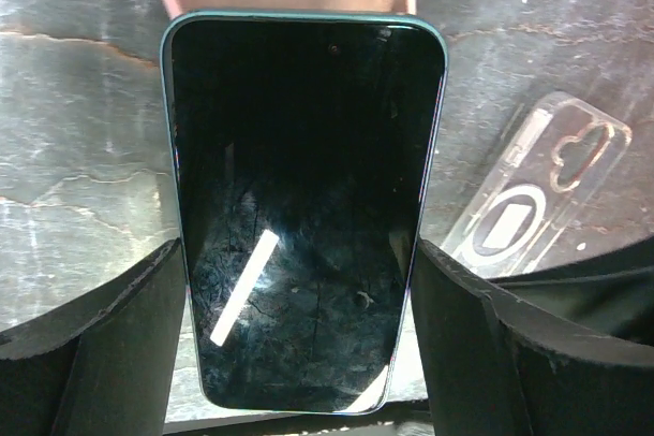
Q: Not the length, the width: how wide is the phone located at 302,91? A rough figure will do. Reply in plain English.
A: Side to side, the width of the phone located at 302,91 is about 7 centimeters.
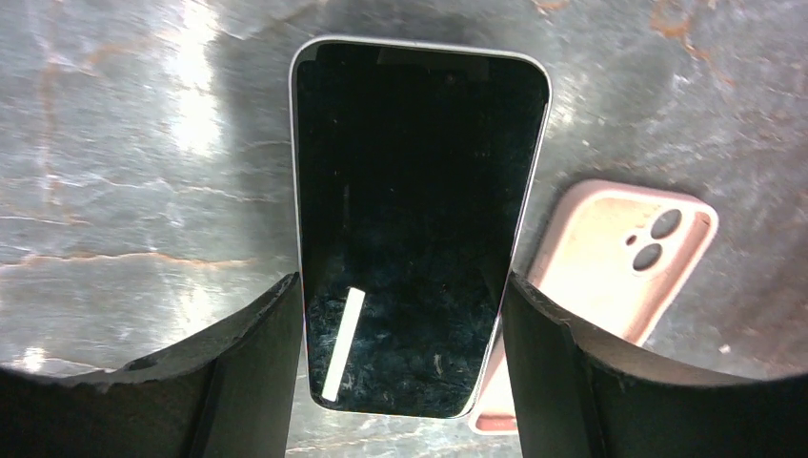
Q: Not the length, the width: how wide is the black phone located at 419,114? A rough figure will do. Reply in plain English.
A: Side to side, the width of the black phone located at 419,114 is about 7 centimeters.
